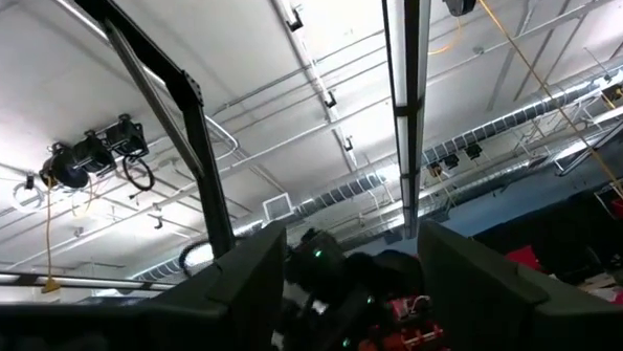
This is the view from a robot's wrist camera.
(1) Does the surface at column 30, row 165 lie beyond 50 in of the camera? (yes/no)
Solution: Yes.
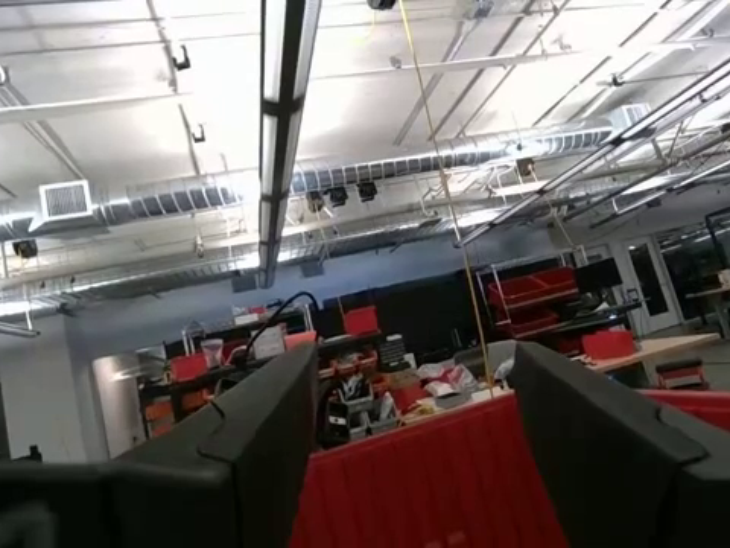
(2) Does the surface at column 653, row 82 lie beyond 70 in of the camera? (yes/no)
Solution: Yes.
